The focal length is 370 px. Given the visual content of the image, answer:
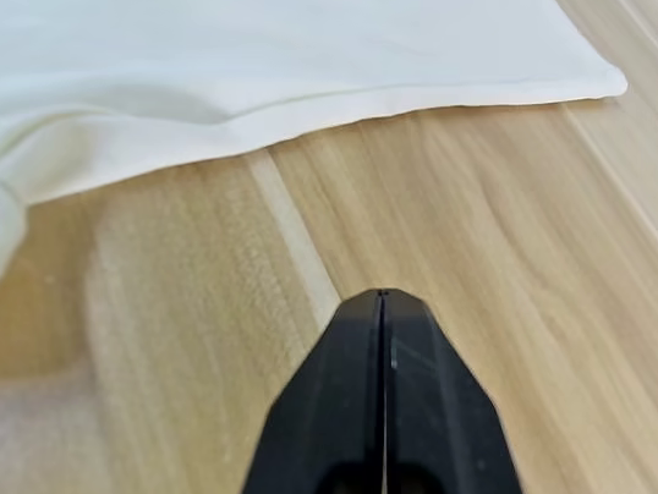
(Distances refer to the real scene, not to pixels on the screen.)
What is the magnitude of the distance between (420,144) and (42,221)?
119 mm

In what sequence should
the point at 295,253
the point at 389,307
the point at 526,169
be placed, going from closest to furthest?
the point at 389,307 → the point at 295,253 → the point at 526,169

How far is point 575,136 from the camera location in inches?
6.96

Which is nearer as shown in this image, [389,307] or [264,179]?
[389,307]

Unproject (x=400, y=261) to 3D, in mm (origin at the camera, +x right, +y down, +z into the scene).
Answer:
(23, 5, 119)

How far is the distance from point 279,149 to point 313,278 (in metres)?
0.044

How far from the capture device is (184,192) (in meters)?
0.107

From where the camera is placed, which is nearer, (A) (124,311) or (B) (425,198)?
(A) (124,311)

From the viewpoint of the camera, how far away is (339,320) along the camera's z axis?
0.260 feet

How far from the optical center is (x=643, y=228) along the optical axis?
164mm

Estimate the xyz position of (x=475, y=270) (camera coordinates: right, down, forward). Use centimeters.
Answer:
(5.1, 0.8, 12.7)

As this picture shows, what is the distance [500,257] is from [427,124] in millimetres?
60

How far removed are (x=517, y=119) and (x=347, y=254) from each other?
0.115 m

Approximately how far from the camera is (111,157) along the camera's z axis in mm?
98

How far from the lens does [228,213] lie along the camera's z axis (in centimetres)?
10.9

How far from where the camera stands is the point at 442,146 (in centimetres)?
14.7

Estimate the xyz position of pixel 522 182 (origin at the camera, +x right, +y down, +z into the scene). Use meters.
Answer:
(0.081, -0.027, 0.153)

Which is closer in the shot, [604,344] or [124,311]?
[124,311]

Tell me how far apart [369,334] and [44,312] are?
7.1cm

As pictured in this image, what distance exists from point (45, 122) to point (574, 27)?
26.7 centimetres

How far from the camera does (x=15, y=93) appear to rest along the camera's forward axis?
0.099 meters

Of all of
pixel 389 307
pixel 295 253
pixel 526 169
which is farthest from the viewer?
pixel 526 169

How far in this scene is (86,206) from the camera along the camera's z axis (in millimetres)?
97
